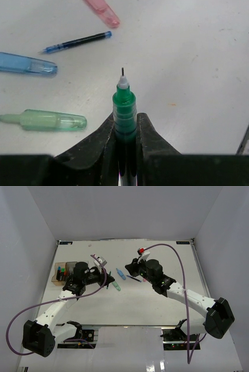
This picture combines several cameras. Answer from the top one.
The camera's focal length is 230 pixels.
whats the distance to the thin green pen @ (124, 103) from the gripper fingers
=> I'd put it at 0.060 m.
